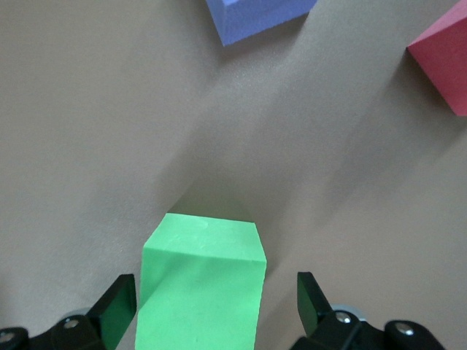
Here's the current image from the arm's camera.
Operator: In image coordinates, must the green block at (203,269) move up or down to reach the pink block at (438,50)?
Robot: Up
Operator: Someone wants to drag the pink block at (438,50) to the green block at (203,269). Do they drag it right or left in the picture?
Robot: Left
